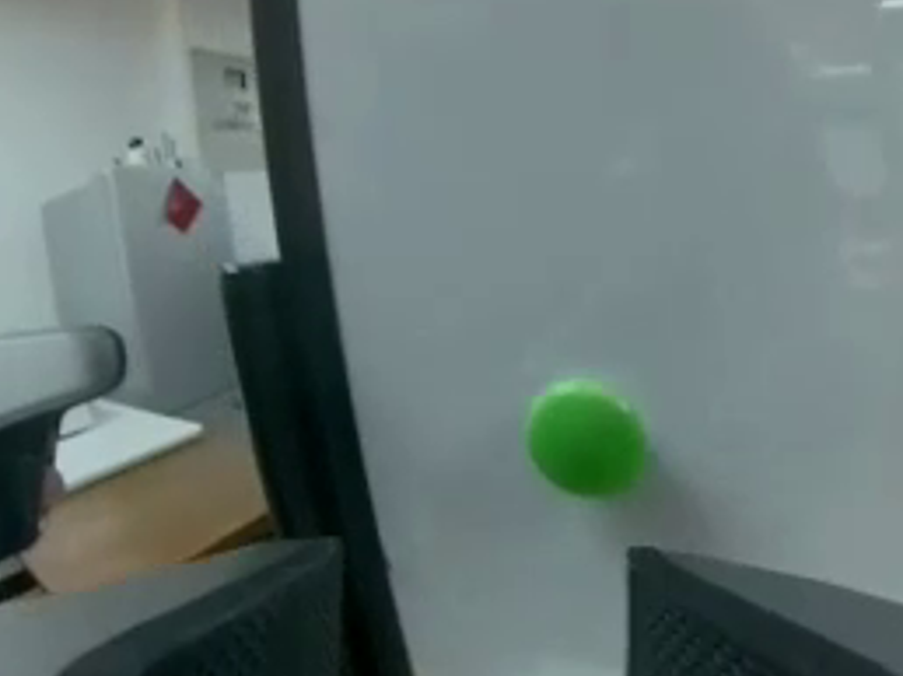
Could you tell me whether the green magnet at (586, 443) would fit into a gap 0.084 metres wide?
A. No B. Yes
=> B. Yes
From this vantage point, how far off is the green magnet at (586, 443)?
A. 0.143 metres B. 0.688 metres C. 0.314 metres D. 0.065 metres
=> A. 0.143 metres
